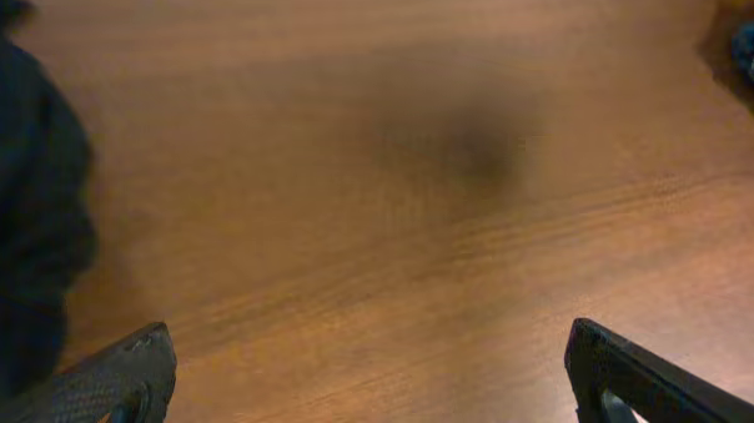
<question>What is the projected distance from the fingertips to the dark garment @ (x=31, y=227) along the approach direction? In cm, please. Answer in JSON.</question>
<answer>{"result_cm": 17.2}</answer>
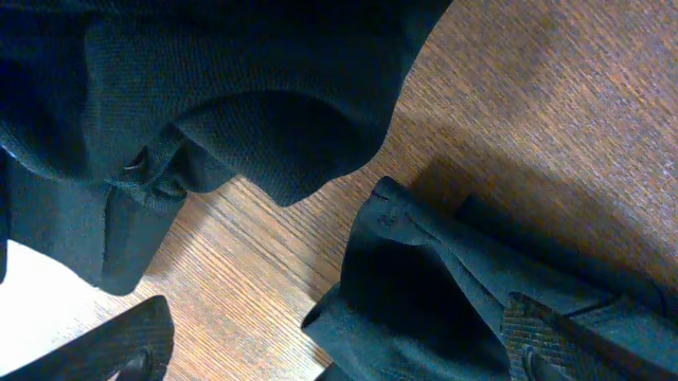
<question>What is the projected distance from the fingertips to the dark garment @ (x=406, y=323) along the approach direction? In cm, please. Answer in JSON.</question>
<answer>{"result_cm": 2.3}</answer>
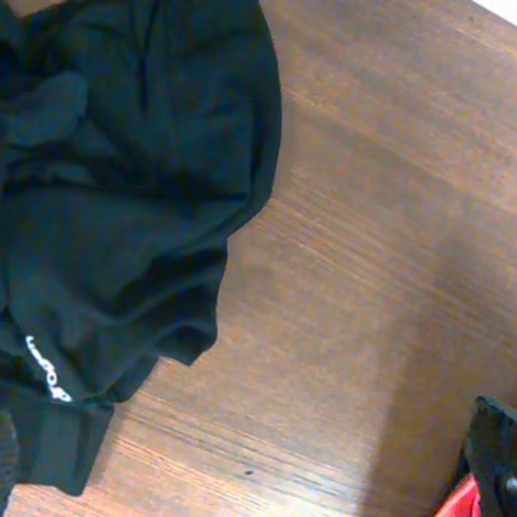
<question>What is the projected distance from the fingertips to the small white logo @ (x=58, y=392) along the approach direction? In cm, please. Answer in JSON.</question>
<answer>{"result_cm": 14.1}</answer>
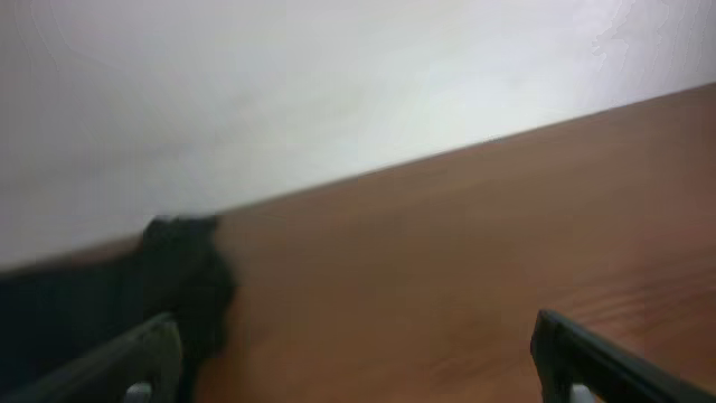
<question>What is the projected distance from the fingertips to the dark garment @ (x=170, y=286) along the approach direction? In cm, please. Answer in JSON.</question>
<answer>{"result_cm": 23.6}</answer>
